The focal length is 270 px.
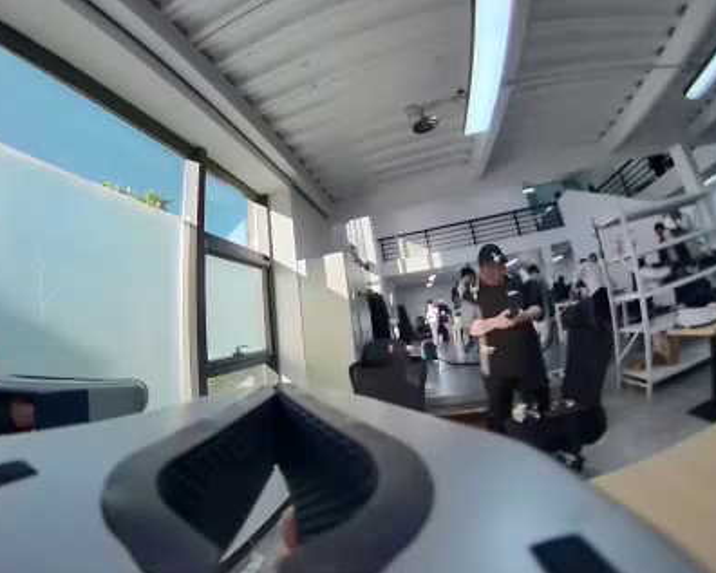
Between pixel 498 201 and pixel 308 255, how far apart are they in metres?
4.839

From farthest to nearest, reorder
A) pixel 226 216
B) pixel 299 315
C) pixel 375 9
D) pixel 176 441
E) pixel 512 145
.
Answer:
1. pixel 512 145
2. pixel 299 315
3. pixel 226 216
4. pixel 375 9
5. pixel 176 441

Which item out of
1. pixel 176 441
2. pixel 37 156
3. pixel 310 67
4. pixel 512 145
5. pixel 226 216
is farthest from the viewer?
pixel 512 145

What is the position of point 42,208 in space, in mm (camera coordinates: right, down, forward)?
(-1226, -276, 586)

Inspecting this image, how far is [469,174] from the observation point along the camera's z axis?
3.073 metres

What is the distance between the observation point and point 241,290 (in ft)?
6.275

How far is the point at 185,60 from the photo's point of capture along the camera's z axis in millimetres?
918

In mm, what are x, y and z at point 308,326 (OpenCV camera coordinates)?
(-391, 326, 2188)

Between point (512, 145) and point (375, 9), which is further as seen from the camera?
point (512, 145)

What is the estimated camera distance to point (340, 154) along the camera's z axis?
2.436 meters

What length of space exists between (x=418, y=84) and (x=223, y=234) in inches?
73.02

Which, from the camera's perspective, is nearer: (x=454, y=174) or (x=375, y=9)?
(x=375, y=9)

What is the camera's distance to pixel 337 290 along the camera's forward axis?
7.112ft

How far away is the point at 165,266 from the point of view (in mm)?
1263

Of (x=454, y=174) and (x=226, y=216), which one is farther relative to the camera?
(x=454, y=174)

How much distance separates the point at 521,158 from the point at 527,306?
2.047 m

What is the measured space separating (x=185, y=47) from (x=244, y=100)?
583 mm

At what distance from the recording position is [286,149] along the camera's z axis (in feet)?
6.868

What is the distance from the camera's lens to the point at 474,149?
2.641 m

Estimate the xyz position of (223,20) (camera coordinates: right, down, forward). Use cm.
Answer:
(-60.8, -138.5, 89.8)

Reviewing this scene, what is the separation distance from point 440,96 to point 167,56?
1.944m

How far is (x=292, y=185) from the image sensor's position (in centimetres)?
239.2

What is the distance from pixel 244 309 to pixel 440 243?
4.923 metres
